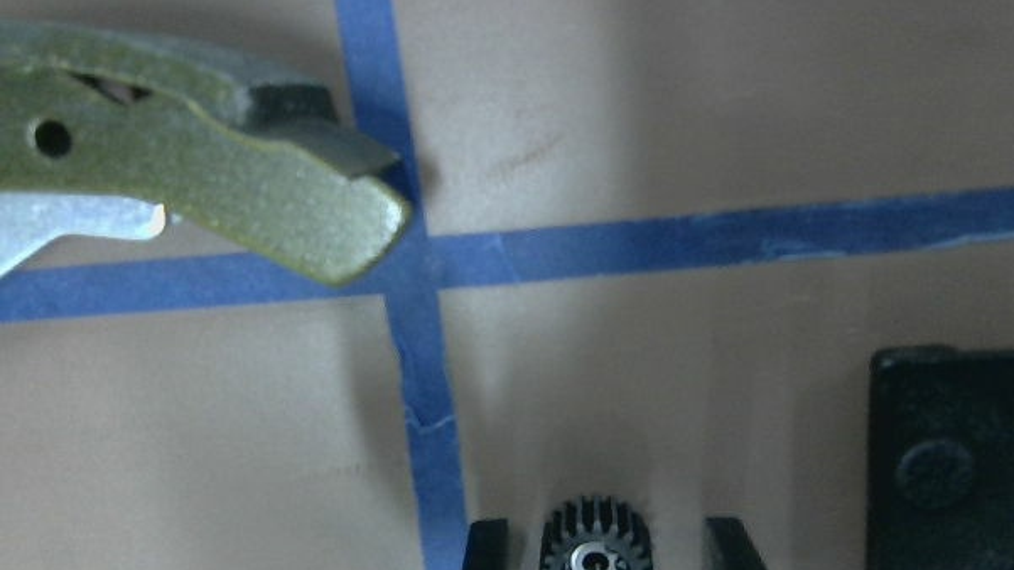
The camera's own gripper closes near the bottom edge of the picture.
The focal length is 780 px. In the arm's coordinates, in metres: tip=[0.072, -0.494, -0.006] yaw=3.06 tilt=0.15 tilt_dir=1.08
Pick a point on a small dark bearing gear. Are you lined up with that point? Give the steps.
Small dark bearing gear: at (598, 548)
Where the gripper would land: (604, 562)
Gap right in the picture ≈ -0.002 m
Gap up in the picture ≈ 0.008 m
Picture right, in the arm's axes = (cos(yaw), sin(yaw)) = (cos(3.06), sin(3.06)) = (-0.997, 0.082)
Picture up, in the arm's axes = (-sin(yaw), cos(yaw)) = (-0.082, -0.997)
Move = gap right × picture right + gap up × picture up = -0.002 × (-0.997, 0.082) + 0.008 × (-0.082, -0.997) = (0.001, -0.008) m
Target = tip + move = (0.072, -0.494) + (0.001, -0.008) = (0.073, -0.502) m
Distance to move = √(0.001² + (-0.008)²) = 0.008 m
Lined up (within 0.02 m)? 0.008 < 0.02, so yes
